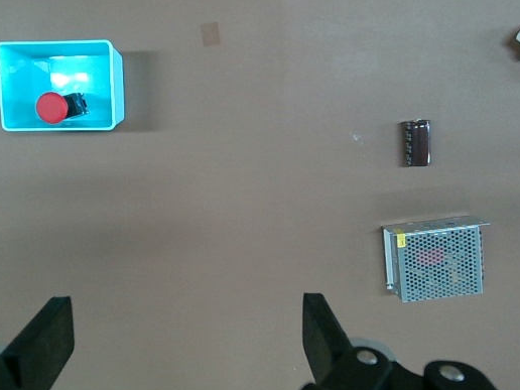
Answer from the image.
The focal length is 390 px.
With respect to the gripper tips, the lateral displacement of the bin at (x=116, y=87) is 11.3 cm left.
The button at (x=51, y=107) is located 37.7 cm from the end effector's fingertips.
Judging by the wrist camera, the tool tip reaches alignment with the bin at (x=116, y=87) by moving up.
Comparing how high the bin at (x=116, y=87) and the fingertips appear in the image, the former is higher.
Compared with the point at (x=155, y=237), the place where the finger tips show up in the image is lower.
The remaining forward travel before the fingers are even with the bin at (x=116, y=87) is 33.5 cm.
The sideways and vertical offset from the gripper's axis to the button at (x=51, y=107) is 18.6 cm left and 9.4 cm up.
